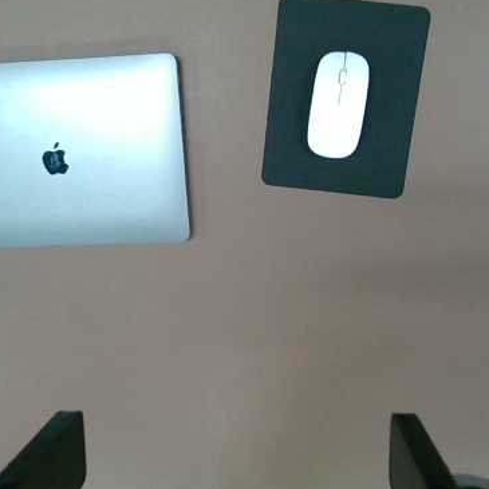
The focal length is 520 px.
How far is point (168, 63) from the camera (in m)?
0.573
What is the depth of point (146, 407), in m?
0.675
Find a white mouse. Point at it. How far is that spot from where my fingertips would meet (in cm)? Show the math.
Where the fingertips would meet: pixel (236, 440), depth ≈ 16.4 cm
White mouse: pixel (338, 105), depth ≈ 55.8 cm
Ahead = object depth - fingertip depth = 55.8 - 16.4 = 39.4 cm
Right of the fingertips ≈ 8.4 cm
Down from the fingertips ≈ -21.2 cm
Total distance = √(ahead² + right² + down²) = √(39.4² + 8.4² + (-21.2)²) = 45.5 cm
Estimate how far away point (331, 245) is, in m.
0.619
